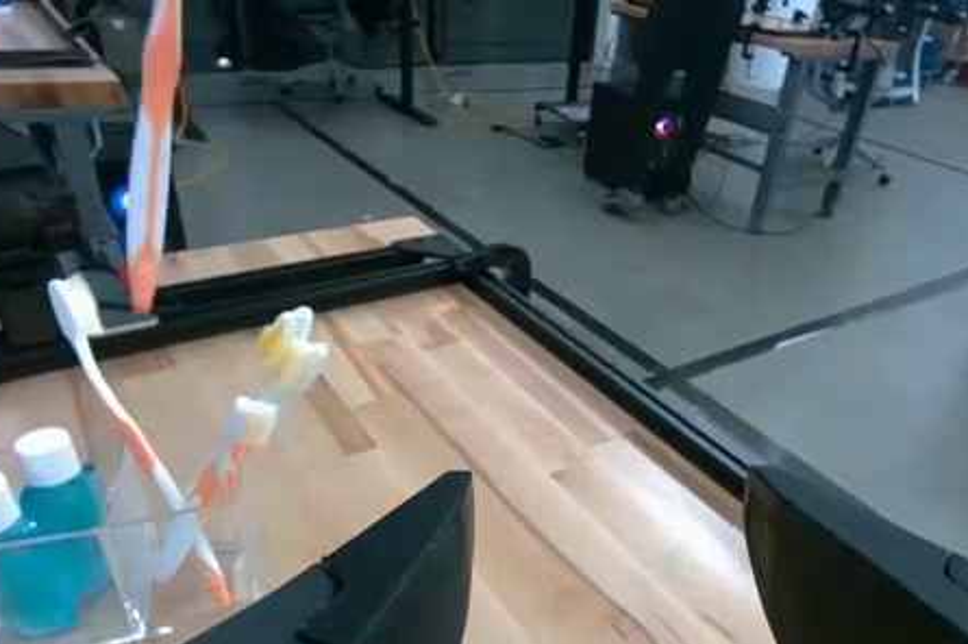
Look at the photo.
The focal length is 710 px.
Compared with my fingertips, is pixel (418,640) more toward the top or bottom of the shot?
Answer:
bottom
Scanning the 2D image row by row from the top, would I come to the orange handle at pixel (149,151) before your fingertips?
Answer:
yes
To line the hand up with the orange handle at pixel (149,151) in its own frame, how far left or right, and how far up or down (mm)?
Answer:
left 159 millimetres; up 45 millimetres
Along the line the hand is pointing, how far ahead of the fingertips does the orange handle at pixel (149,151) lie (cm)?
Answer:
17.3 centimetres
